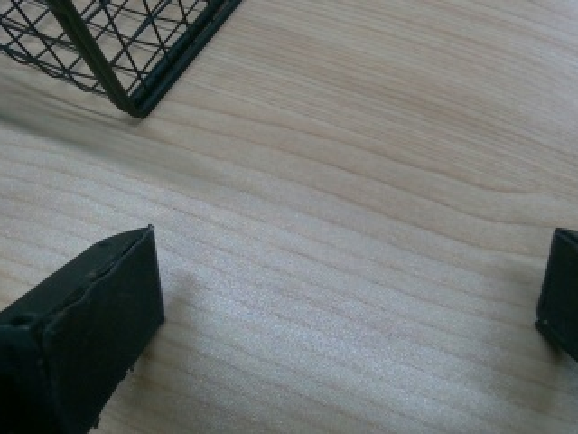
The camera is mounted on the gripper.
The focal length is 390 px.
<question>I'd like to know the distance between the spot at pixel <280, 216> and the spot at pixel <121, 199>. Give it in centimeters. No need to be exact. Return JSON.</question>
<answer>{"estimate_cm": 5}</answer>
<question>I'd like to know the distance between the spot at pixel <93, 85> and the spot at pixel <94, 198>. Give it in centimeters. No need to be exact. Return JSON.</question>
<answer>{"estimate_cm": 4}</answer>
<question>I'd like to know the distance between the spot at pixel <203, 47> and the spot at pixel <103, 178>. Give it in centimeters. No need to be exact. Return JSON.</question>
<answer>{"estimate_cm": 6}</answer>
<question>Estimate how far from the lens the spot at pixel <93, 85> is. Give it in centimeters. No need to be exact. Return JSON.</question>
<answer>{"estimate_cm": 13}</answer>
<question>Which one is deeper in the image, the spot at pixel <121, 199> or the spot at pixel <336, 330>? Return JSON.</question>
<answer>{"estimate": "spot at pixel <121, 199>"}</answer>
